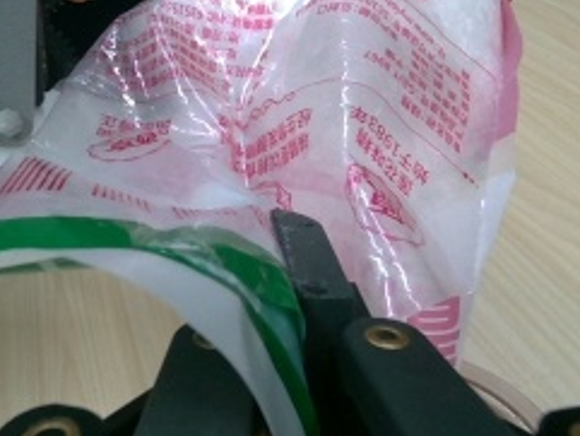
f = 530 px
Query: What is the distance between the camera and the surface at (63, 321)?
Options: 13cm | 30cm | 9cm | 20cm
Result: 30cm
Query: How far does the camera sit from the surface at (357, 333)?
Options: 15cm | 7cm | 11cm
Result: 7cm
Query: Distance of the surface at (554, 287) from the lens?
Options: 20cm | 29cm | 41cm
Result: 29cm
